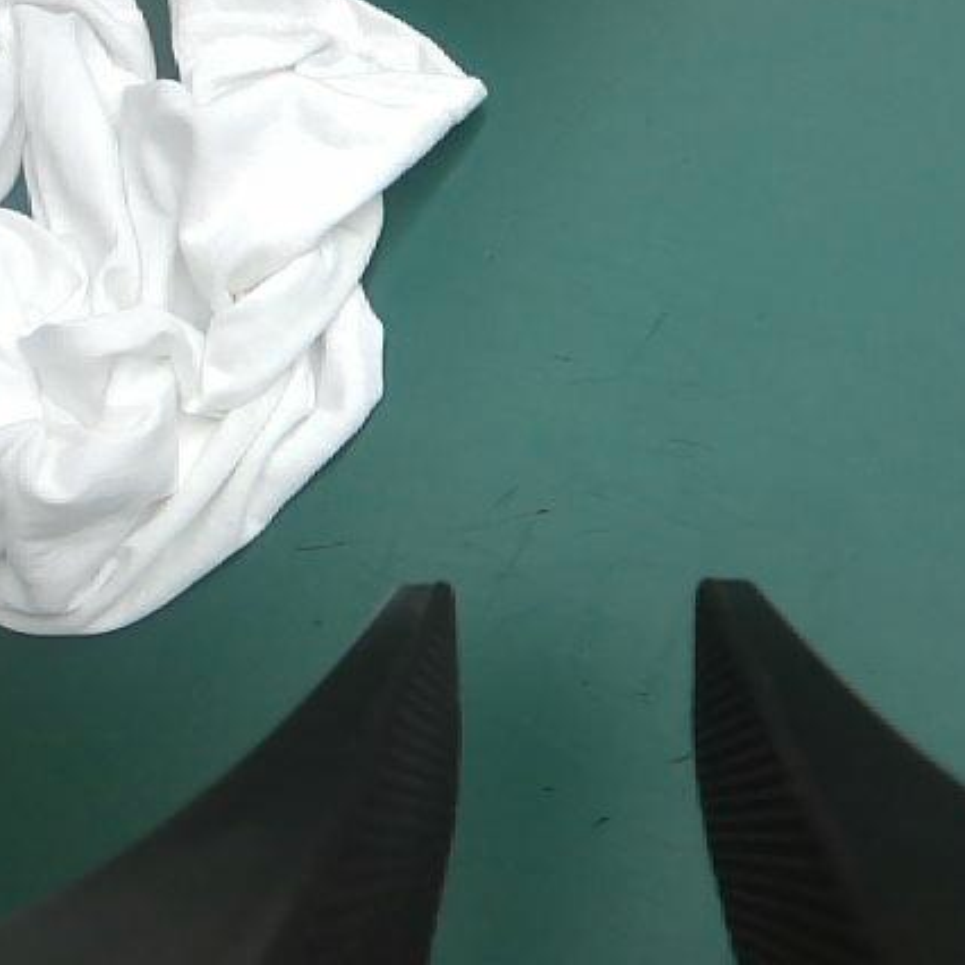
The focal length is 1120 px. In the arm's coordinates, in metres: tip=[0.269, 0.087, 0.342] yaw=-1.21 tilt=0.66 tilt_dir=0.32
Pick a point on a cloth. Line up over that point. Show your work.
Cloth: at (89, 388)
Spot straight below the gripper: (525, 693)
Error right in the picture ≈ -0.140 m
Error up in the picture ≈ 0.089 m
Picture right, in the arm's axes = (cos(yaw), sin(yaw)) = (cos(-1.21), sin(-1.21)) = (0.353, -0.936)
Picture up, in the arm's axes = (-sin(yaw), cos(yaw)) = (0.936, 0.353)
Move = error right * picture right + error up * picture up = -0.140 * (0.353, -0.936) + 0.089 * (0.936, 0.353) = (0.034, 0.162) m
New position = tip + move = (0.269, 0.087) + (0.034, 0.162) = (0.303, 0.249) m
Distance to move = sqrt(0.034^2 + 0.162^2) = 0.166 m
Lined up to begin with (within 0.02 m)? 0.166 >= 0.02, so no
